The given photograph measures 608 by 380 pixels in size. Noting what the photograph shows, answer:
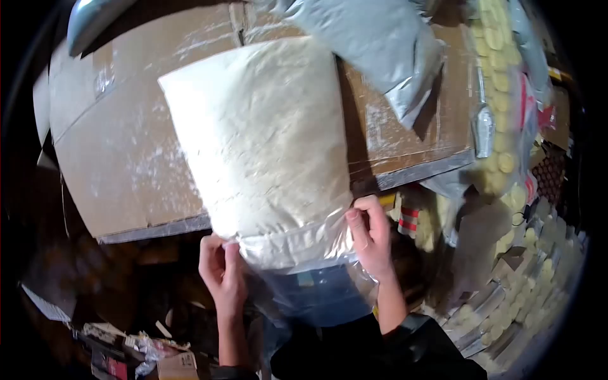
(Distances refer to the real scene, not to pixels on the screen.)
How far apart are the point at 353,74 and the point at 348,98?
0.038 m

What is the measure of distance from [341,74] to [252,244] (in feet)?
0.825

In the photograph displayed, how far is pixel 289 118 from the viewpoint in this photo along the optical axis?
19.1 centimetres

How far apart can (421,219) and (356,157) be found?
0.768 metres

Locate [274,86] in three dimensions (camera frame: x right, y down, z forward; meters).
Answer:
(-0.022, -0.101, 0.177)

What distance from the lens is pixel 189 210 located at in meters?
0.268

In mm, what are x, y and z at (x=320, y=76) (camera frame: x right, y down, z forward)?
(27, -126, 197)

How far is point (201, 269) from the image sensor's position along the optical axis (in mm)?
228

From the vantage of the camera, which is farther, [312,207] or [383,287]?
[383,287]

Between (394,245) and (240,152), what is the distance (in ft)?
3.680

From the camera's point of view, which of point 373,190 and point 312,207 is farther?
point 373,190

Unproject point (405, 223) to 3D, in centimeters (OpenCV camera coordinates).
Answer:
(60.3, 19.9, 93.9)

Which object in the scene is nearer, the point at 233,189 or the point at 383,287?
the point at 233,189

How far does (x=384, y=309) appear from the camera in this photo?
0.278 metres

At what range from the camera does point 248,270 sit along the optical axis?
25.7 cm

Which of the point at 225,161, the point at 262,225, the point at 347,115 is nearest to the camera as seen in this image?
the point at 225,161

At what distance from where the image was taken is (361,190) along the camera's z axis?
315mm

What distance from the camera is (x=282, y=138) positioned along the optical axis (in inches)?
7.55

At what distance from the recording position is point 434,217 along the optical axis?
28.06 inches

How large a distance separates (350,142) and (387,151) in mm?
70

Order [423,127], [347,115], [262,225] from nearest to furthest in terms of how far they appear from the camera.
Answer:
[262,225]
[347,115]
[423,127]

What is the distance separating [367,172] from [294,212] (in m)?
0.154

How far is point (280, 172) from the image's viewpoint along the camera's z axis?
196 millimetres
